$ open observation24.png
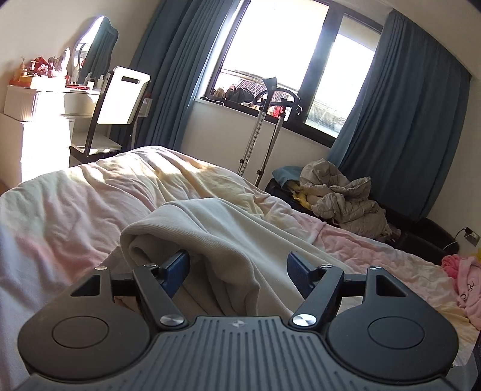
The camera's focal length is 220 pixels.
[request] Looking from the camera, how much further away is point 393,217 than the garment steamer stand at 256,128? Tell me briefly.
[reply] About 0.24 m.
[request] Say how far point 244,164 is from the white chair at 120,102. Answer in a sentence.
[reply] I get 0.89 m.
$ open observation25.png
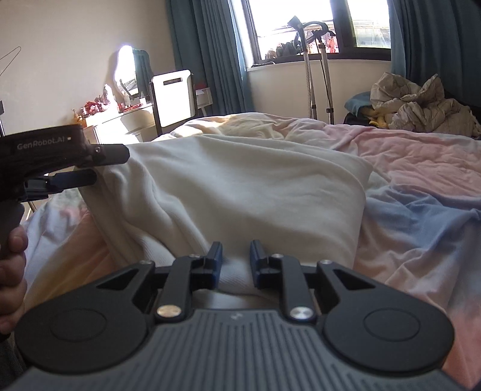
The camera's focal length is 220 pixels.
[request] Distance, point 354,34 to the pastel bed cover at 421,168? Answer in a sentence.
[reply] I'd say 1.59 m.
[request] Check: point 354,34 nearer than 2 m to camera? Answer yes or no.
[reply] Yes.
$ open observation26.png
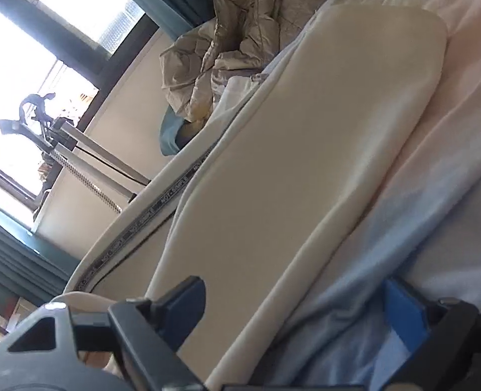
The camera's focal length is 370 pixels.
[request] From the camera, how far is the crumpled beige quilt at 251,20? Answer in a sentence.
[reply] That's 1.00 m.
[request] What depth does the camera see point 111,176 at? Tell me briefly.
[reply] 1.54 m from the camera.
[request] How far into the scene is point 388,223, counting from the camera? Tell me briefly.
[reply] Somewhere near 0.17 m.
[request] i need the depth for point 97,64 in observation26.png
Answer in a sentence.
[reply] I'd estimate 1.55 m.
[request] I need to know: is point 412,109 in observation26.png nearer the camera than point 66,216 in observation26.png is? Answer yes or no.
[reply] Yes.
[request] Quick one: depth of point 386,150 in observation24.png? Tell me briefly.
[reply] Maybe 1.52 m.
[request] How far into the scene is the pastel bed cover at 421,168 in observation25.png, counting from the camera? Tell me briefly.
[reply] 0.31 m.
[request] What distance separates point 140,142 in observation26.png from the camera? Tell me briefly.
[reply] Maybe 1.59 m.
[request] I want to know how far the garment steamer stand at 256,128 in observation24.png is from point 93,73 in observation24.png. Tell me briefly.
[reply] ~1.26 m
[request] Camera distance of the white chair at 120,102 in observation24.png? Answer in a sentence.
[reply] It's roughly 1.07 m from the lens.
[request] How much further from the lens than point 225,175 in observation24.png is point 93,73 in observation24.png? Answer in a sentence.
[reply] Point 93,73 in observation24.png sits 0.59 m further back.
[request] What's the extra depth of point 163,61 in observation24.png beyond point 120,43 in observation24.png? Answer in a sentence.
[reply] Point 163,61 in observation24.png is farther by 0.27 m.
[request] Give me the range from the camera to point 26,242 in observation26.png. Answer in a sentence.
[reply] Its depth is about 1.60 m.
